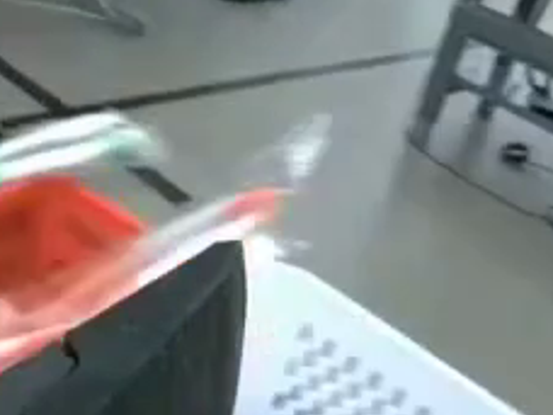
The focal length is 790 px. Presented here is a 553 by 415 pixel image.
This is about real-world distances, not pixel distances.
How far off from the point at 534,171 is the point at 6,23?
2011 millimetres

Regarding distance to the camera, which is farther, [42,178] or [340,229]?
[340,229]

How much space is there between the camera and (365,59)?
11.536 ft

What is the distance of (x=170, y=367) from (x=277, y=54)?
3.245 meters

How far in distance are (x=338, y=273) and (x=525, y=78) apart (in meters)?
1.453

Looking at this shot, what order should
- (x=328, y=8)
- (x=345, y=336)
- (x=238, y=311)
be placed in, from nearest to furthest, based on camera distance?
(x=238, y=311), (x=345, y=336), (x=328, y=8)

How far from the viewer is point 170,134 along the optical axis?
2.441m

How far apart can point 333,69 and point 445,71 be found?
70.1cm

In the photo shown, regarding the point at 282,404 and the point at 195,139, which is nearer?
the point at 282,404

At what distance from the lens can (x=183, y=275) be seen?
0.094m

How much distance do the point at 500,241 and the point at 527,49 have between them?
2.054 ft

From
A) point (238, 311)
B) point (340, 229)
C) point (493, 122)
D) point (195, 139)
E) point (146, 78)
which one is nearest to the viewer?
point (238, 311)

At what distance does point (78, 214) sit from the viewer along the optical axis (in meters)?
0.374

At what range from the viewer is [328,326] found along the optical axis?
304mm

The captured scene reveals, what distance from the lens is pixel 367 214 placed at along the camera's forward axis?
7.620 feet

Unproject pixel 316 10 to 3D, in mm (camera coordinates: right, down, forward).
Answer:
(209, -1003, 3938)

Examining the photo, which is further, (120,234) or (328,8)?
(328,8)

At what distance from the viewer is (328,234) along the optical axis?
7.141ft

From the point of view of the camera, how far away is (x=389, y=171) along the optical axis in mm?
2614

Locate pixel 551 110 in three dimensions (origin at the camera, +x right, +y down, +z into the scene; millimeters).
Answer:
(1029, -360, 2824)

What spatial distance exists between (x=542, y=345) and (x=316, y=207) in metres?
0.734

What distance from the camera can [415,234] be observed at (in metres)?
2.291

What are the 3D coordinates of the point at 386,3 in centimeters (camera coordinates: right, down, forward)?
(64.1, -117.6, 441.6)
